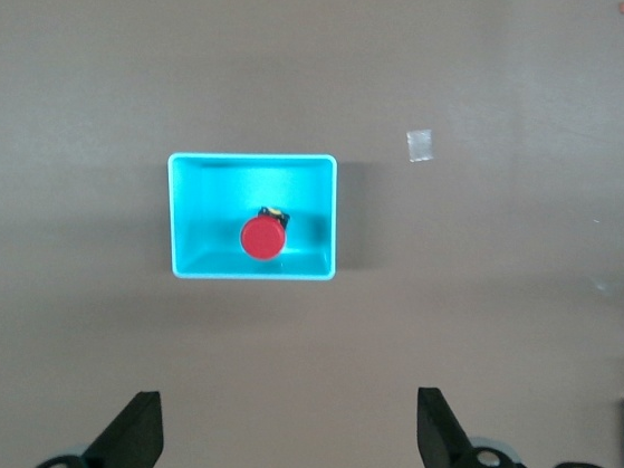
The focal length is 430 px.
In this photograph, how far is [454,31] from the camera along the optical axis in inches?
16.38

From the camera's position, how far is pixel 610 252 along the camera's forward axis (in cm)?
45.0

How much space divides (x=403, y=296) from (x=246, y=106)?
0.256m

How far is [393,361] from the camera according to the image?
0.477 meters

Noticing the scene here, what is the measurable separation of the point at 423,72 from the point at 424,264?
7.66 inches

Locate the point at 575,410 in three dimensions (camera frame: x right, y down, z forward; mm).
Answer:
(299, 200, 481)

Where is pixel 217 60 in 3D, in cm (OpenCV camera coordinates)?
(-9.3, -17.0, 42.7)

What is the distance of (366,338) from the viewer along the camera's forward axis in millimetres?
473

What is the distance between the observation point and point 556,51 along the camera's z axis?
417mm

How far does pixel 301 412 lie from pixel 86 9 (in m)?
0.475

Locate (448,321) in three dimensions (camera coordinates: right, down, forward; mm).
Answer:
(148, 95, 467)

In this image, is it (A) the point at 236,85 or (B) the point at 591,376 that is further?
(B) the point at 591,376

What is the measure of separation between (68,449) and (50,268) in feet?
0.714

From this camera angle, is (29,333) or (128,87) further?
(29,333)

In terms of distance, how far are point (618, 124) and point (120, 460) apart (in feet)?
1.659

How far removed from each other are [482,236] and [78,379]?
474mm

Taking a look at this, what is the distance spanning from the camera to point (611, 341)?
0.466 meters

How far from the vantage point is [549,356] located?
47.1 cm

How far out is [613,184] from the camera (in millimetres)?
437

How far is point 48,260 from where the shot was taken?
1.531ft

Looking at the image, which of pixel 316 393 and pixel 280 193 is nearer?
pixel 280 193
